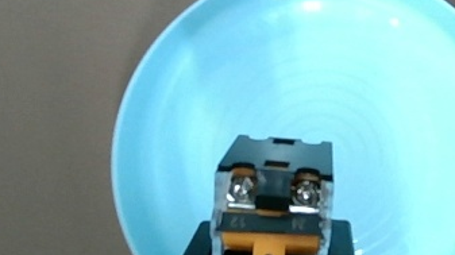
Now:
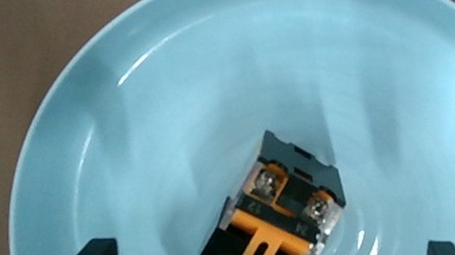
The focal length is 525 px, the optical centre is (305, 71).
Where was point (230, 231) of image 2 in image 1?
moved
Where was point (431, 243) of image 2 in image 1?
on the gripper
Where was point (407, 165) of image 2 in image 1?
[402, 117]
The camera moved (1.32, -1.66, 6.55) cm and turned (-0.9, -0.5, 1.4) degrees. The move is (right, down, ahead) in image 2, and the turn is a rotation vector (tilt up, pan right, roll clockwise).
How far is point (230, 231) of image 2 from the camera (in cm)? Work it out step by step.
Match in image 1: it moved, so can't triangulate
Depth ~ 15.5 cm
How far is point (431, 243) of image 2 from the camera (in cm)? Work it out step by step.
Match in image 1: it moves with the camera, so can't triangulate
Depth ~ 14.8 cm
